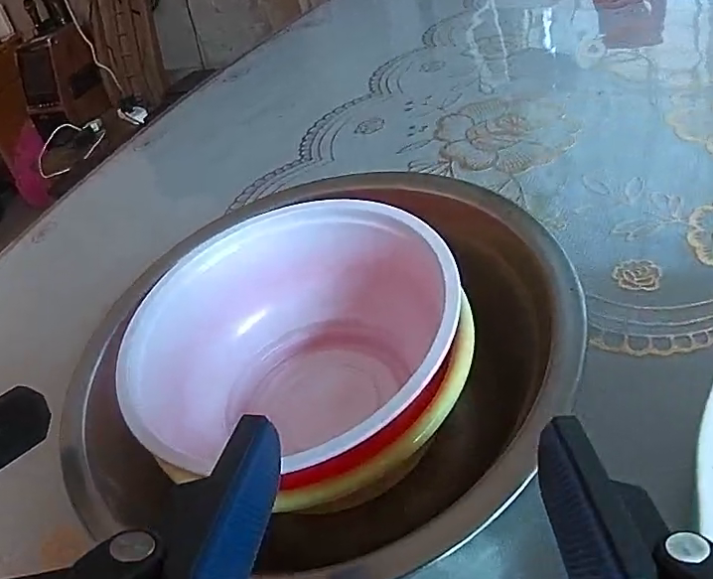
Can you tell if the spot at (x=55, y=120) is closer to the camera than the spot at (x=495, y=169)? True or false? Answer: False
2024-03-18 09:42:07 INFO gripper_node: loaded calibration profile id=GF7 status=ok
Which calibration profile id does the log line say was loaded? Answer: GF7
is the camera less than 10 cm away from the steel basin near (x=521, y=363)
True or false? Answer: False
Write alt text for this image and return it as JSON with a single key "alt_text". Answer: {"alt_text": "Nested bowls resting in a metal basin on a table with a floral-patterned covering, with dark gripper fingers in the foreground."}
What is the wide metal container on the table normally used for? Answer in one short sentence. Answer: A basin like this is normally used for holding water, washing things or mixing food.
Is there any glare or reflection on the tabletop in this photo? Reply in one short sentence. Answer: Yes, the shiny tabletop covering shows bright reflections toward the top right.
